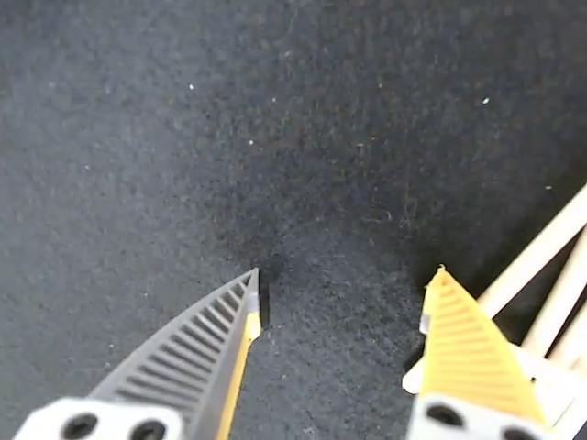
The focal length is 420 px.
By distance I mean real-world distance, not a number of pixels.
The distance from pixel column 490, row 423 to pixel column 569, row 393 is 69 mm.
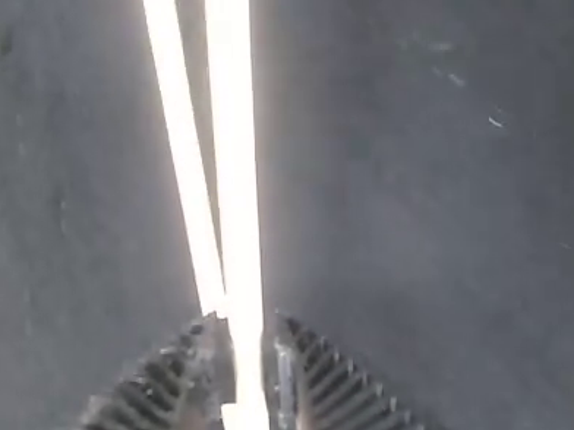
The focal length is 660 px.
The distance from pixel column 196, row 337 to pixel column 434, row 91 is 83 mm.
